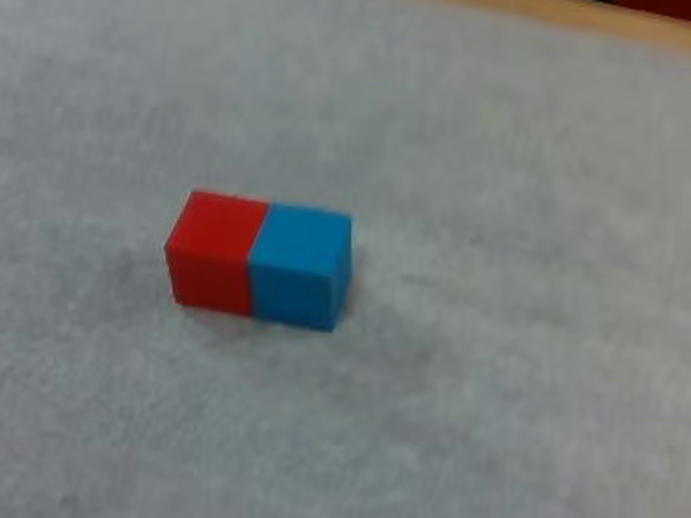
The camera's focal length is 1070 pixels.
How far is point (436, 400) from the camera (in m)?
0.49
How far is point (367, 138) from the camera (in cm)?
60.5
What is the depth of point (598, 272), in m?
0.54
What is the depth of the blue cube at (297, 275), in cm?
50.7
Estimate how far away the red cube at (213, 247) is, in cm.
51.1
